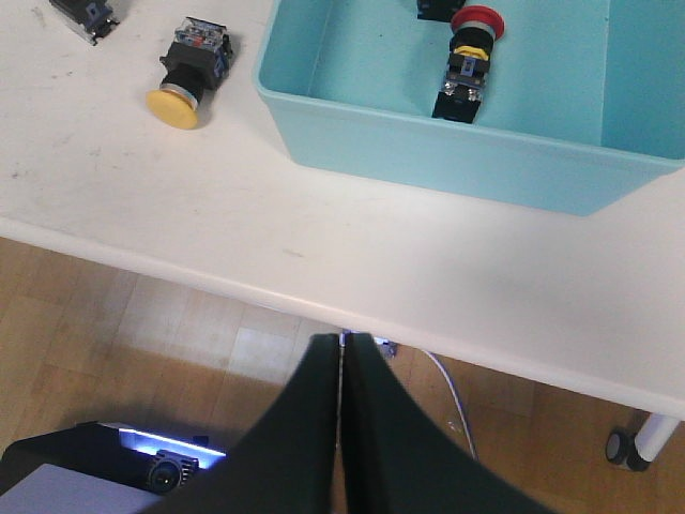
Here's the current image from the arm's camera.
**Question:** What depth does the camera see the spot at column 60, row 494 at? Give it in centimetres.
**Answer:** Maybe 72.5 centimetres.

**Question:** From where the camera is, is the spot at column 614, row 79 the more distant one compared to the spot at column 295, row 110?
**Answer:** Yes.

**Question:** Give me the range from the camera to the spot at column 106, row 353. Give it in centimetres.
**Answer:** It's 110.7 centimetres away.

**Question:** Checking: how far is the spot at column 101, row 163 from the spot at column 106, row 353? Give it in centimetres.
**Answer:** I'd say 82.6 centimetres.

**Question:** At what distance from the camera does the spot at column 622, row 431 appear? Give it in centimetres.
**Answer:** Estimated at 121.7 centimetres.

